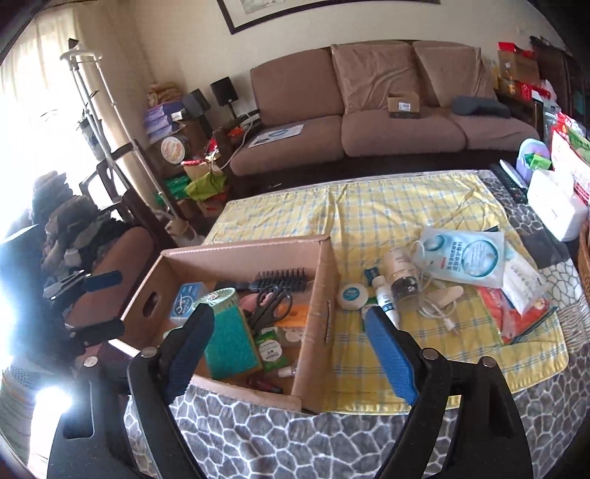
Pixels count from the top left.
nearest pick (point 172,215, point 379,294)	point 379,294
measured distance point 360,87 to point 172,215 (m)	1.415
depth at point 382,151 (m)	0.926
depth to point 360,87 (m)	1.117
